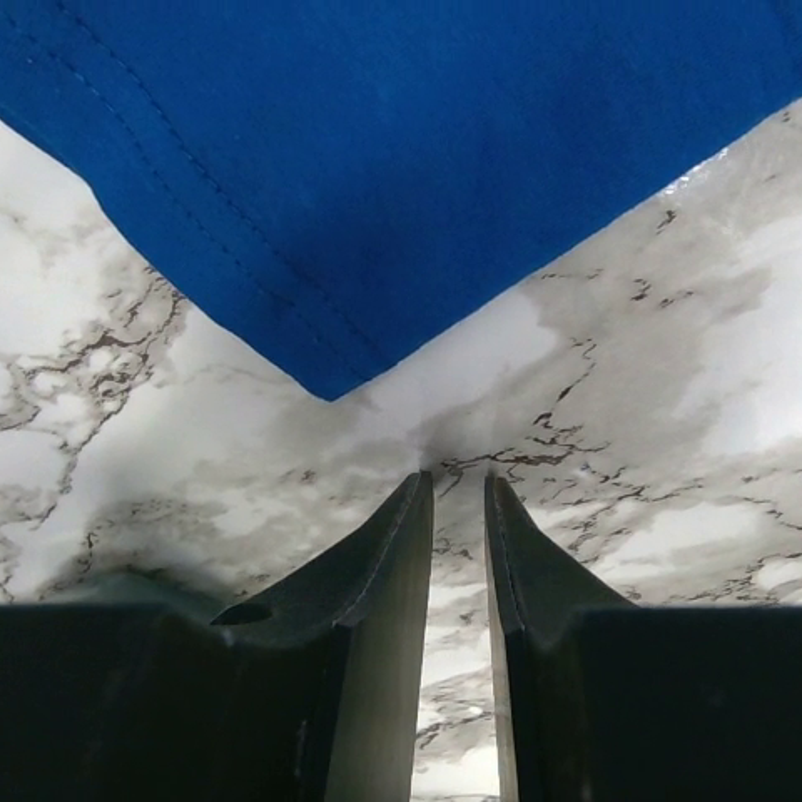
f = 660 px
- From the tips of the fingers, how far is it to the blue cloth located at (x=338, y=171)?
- 7.3 cm
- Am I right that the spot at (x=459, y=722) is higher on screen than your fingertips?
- no
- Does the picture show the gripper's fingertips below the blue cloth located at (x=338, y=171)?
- yes
